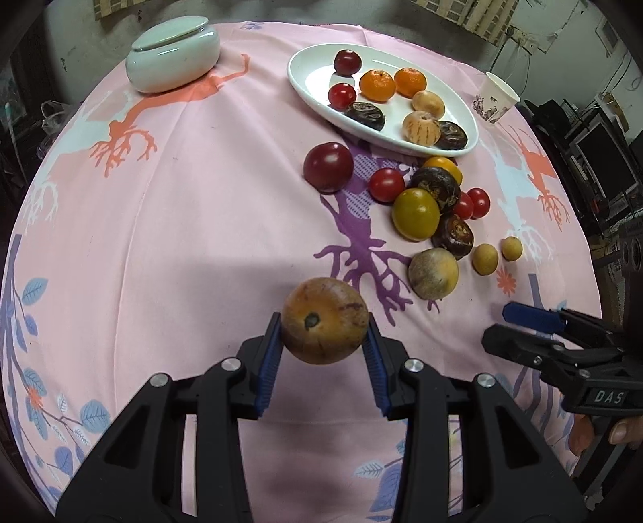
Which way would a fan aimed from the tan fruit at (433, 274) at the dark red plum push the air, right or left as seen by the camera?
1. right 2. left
2. left
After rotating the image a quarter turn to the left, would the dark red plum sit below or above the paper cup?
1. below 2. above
1. below
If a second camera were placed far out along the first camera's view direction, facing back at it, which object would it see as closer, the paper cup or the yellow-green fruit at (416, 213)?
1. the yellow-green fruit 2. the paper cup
2. the paper cup
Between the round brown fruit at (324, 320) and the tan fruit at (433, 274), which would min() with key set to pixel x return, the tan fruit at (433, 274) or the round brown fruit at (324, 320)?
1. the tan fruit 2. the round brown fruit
2. the round brown fruit
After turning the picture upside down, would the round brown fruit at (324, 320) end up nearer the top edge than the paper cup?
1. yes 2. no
1. yes
